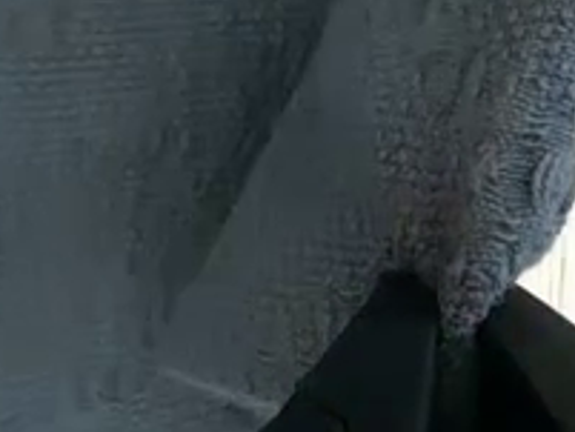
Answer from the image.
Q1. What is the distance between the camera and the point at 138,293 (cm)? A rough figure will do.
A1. Maybe 17 cm.

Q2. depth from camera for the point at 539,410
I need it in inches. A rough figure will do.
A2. 3 in from the camera.

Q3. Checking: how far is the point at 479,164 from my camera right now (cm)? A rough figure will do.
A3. Roughly 10 cm.

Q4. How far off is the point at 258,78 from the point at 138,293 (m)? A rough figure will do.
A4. About 0.04 m, straight-line.

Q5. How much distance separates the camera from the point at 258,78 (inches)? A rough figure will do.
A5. Roughly 7 in from the viewpoint.

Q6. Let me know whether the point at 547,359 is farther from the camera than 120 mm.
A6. No.

